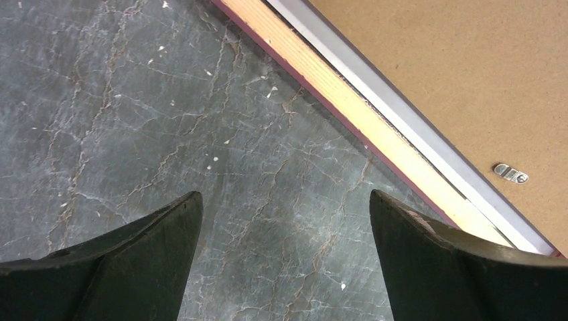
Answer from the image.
The brown backing board at pixel (470, 55) lies roughly 13.5 centimeters from the fingertips.
To be level with the small metal clip, the gripper must still advance 3.7 centimeters.
